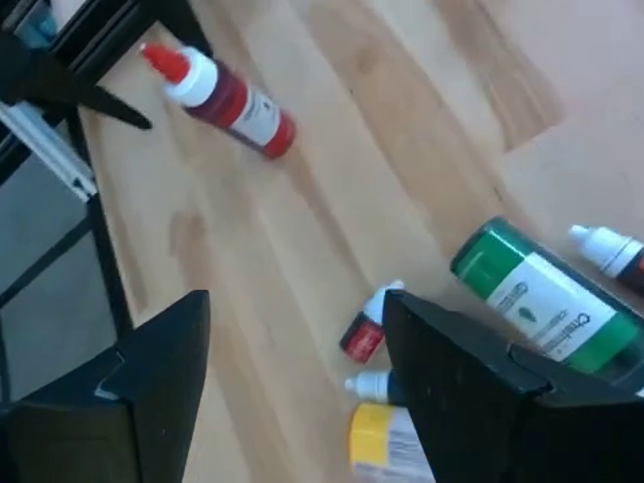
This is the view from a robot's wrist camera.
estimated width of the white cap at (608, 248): 0.015 m
